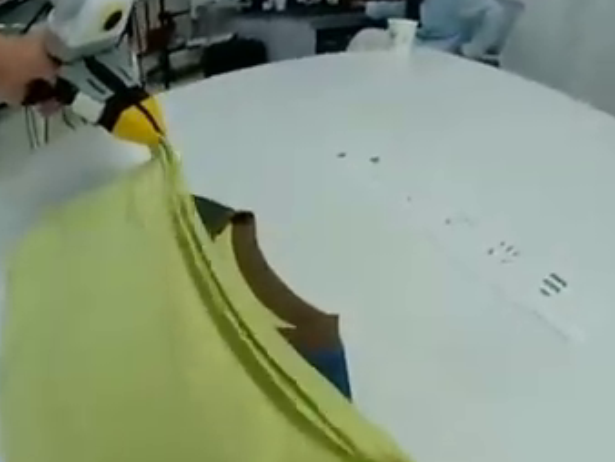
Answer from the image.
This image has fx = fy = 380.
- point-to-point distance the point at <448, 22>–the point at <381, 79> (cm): 121.9
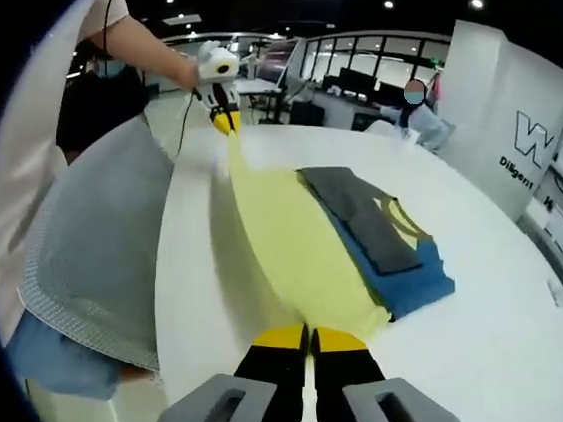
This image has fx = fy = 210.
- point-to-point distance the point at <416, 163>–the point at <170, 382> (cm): 90.4
